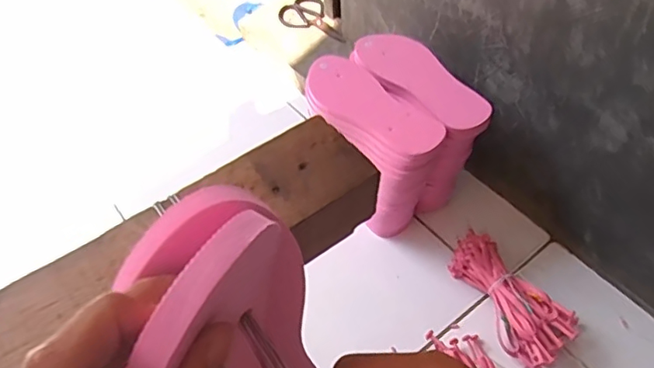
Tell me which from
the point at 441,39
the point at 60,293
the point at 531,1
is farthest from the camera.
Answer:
the point at 441,39

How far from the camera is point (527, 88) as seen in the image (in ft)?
2.558

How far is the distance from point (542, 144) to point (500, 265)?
7.41 inches

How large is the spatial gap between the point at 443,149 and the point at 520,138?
157 mm

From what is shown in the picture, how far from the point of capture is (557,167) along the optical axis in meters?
0.807

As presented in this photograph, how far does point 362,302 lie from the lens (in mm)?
874

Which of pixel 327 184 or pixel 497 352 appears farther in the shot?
pixel 497 352

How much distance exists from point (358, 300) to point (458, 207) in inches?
9.21

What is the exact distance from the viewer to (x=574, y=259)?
33.34 inches

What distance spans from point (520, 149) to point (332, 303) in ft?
1.245

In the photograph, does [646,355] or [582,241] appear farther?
[582,241]

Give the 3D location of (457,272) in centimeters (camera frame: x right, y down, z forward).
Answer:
(19.8, 13.5, 83.4)

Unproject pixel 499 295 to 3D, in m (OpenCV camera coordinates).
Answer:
(0.246, 0.159, 0.784)

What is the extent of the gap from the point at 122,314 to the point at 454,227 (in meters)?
0.795

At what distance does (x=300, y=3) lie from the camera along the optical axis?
46.96 inches

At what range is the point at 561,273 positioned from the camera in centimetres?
82.8

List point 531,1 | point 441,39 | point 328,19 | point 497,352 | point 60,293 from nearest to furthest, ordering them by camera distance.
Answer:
point 60,293, point 531,1, point 497,352, point 441,39, point 328,19

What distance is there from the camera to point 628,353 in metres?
0.754

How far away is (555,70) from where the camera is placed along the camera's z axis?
72.7cm

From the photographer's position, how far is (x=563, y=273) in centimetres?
82.8

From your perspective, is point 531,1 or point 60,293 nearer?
point 60,293

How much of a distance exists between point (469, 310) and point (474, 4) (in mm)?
446

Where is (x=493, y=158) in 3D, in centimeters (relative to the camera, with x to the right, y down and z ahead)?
(27.4, -4.1, 90.4)
